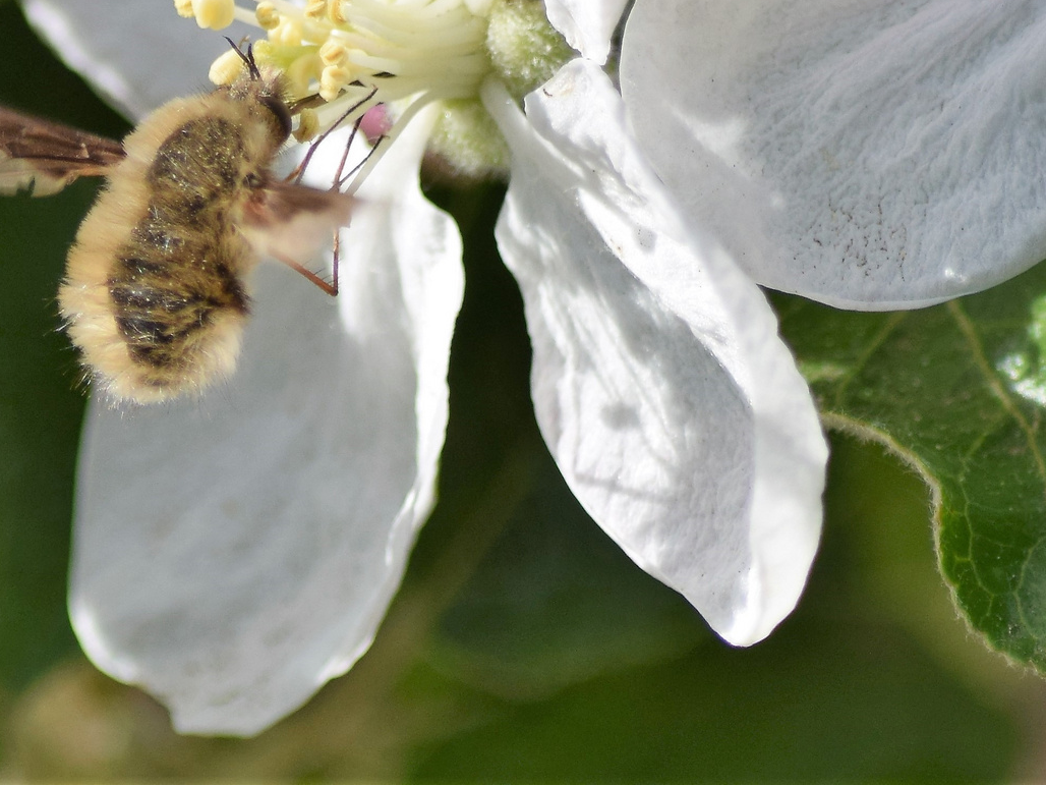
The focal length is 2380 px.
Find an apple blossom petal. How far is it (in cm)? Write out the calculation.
Location: (278, 478)
Edge pixels: (155, 689), (421, 126)
Apparent span = sqrt((421 - 155)**2 + (689 - 126)**2) = 623 px
Real span ~ 2.0 cm
Depth = focal length * real span / apparent span = 2380 * 2.0 / 623 = 7.6 cm
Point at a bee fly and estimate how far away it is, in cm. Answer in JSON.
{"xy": [138, 220], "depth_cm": 6.9}
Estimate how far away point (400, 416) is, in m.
0.075
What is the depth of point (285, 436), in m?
0.078
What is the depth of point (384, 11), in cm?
7.5
